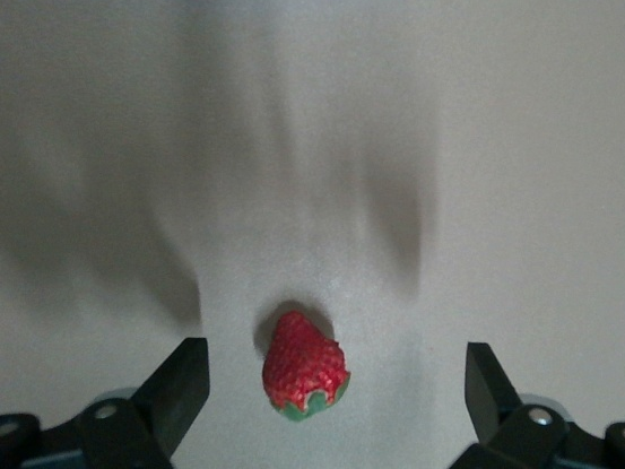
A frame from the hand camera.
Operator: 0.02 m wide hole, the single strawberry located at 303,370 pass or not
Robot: no
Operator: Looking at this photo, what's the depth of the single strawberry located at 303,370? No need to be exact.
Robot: ~6 in
